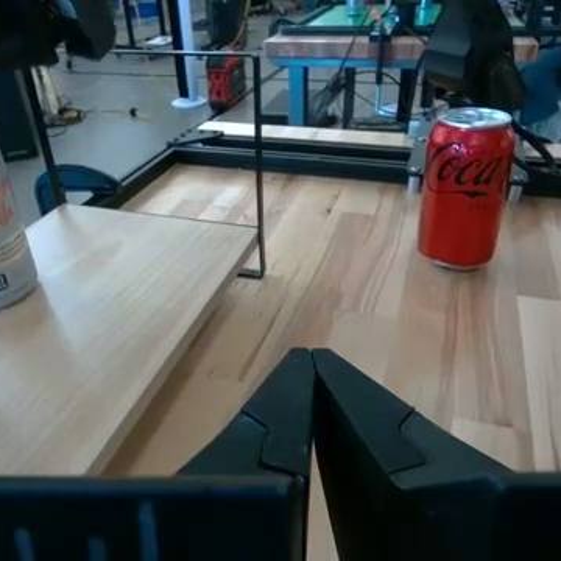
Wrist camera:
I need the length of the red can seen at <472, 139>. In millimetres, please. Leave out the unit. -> 128
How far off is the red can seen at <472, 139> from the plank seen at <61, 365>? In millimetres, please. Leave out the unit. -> 319
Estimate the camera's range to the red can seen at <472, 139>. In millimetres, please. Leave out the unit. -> 369
